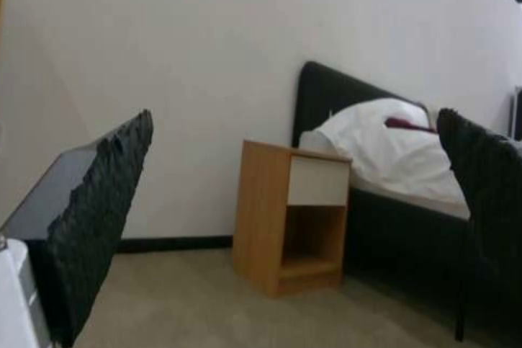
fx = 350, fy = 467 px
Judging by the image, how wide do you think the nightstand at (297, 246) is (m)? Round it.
0.49m
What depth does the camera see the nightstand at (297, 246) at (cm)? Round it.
167cm
